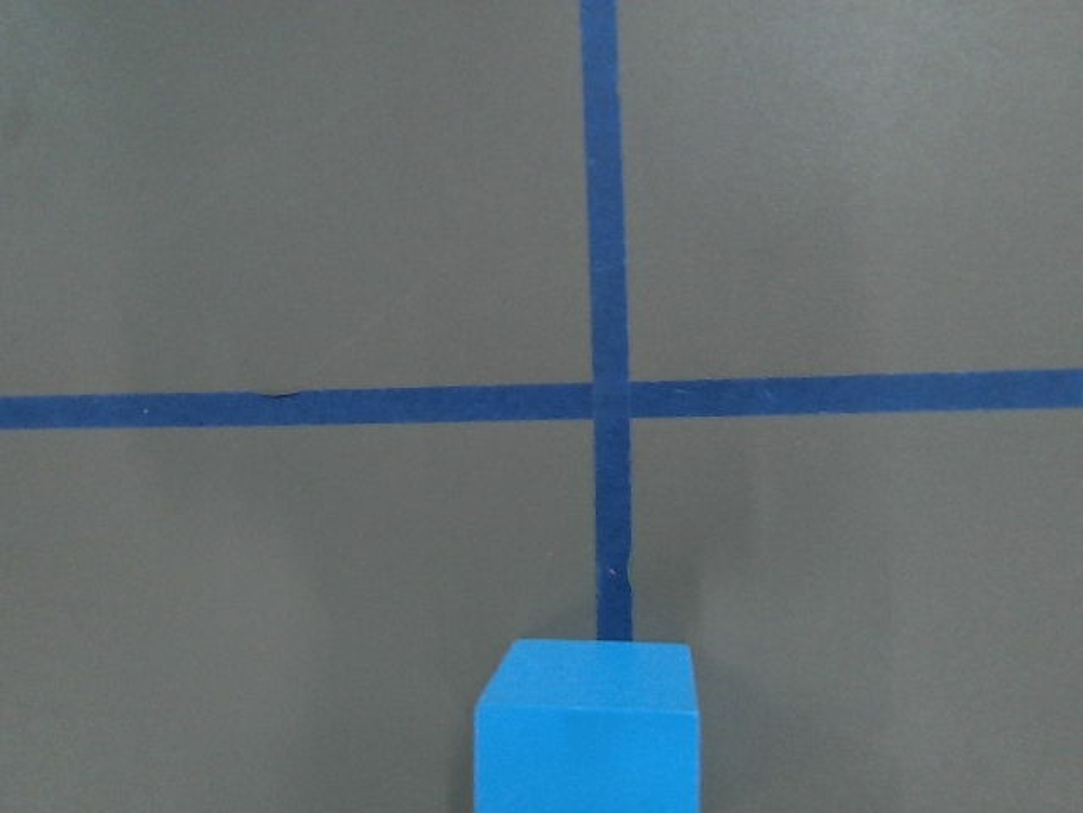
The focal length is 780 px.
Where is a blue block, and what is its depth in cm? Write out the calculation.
Position in the image: (584, 724)
Edge pixels: (476, 726), (699, 726)
Size in pixels = 699 - 476 = 223 px
Physical size ≈ 4.7 cm
Distance from the camera = focal length · physical size / size in pixels = 780 · 4.7 / 223 = 16.4 cm
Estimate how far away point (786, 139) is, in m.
0.208
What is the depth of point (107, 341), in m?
0.233
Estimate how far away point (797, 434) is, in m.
0.208
